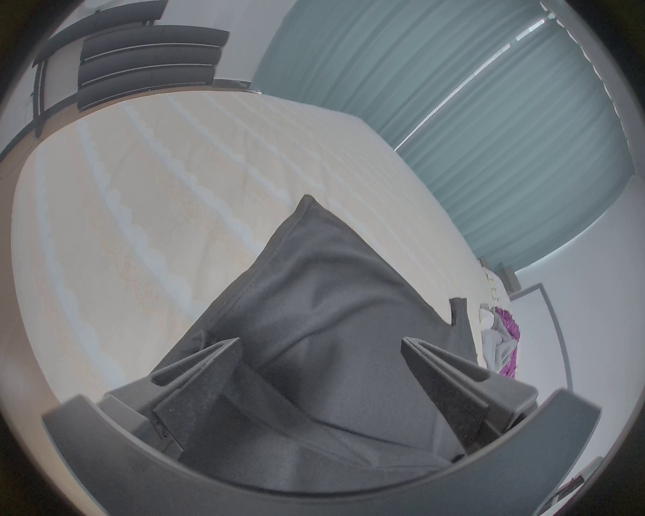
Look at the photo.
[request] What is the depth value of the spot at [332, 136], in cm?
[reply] 43.9 cm
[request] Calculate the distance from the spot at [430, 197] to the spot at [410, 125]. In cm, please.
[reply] 66.4 cm
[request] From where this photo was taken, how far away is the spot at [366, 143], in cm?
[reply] 62.7 cm
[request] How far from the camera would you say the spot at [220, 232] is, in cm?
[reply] 14.4 cm
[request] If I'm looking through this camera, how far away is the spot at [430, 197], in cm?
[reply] 90.7 cm
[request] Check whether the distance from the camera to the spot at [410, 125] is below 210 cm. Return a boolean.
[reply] True
